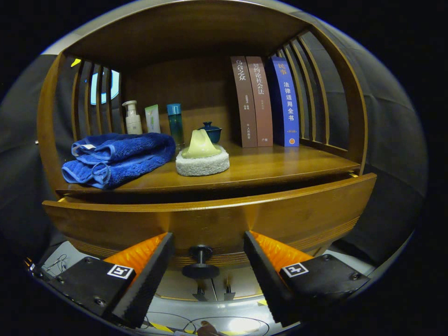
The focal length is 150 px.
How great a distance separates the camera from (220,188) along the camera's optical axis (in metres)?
0.163

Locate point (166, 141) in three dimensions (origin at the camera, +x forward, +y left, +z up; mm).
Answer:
(272, 107, 59)

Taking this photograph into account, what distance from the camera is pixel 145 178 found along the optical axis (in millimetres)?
187

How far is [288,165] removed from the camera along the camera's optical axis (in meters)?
0.204

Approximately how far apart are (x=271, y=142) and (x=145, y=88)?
0.457 m

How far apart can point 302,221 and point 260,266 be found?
7.8cm

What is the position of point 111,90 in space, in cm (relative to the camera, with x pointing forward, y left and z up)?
(33.0, 35.1, 29.8)

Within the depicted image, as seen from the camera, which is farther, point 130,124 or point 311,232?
point 130,124

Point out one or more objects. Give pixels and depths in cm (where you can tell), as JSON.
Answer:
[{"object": "countertop", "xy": [279, 168], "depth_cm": 19.6}, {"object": "dark teapot", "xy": [211, 132]}, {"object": "folded blue towel", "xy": [116, 159], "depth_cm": 17.2}]

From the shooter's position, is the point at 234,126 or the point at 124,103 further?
the point at 234,126

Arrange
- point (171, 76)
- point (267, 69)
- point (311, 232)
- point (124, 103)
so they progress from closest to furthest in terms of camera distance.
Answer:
1. point (311, 232)
2. point (267, 69)
3. point (124, 103)
4. point (171, 76)

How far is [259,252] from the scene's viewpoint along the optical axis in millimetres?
93

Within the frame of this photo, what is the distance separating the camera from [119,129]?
394 millimetres

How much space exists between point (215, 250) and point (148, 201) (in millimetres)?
99

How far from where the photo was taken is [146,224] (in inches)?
4.52

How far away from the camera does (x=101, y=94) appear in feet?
0.870

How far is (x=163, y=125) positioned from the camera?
1.495ft

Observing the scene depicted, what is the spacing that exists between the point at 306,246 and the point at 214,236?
113 millimetres
